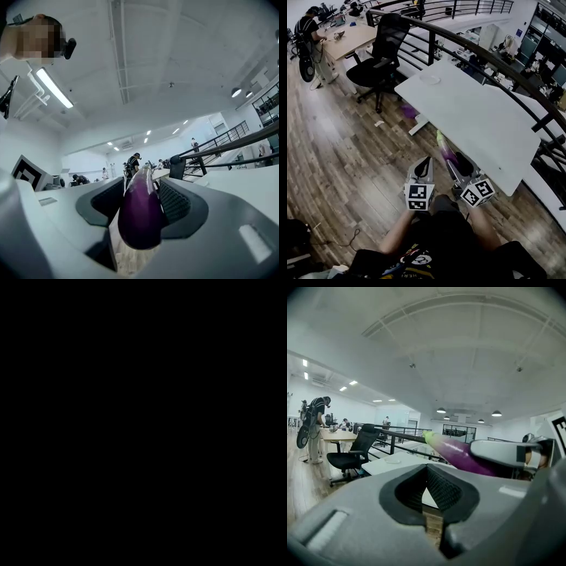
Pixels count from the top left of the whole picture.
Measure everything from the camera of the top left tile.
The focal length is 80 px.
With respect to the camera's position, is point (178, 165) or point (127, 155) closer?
point (178, 165)

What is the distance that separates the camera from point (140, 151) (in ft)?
18.683

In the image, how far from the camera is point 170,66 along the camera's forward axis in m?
2.019

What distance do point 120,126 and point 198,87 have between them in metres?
4.212

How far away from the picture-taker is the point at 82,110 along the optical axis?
254.1cm

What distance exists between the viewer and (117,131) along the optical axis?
8.986ft

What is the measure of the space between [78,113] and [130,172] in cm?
264.6

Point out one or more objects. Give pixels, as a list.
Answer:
- eggplant (140, 210)

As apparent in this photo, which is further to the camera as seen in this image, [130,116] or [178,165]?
[130,116]

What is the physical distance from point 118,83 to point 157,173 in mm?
2820

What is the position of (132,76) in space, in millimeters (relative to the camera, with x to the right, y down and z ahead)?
(-233, -1868, 2060)

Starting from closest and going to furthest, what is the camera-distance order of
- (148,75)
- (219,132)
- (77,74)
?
1. (77,74)
2. (148,75)
3. (219,132)

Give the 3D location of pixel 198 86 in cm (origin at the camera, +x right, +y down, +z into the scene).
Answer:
(290.9, -261.8, 308.5)

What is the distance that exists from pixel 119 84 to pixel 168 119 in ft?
6.754

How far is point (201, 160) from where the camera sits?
3.520 feet

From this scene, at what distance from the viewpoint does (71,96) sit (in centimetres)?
187.9

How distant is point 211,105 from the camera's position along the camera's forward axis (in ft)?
10.556

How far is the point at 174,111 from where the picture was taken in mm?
3000
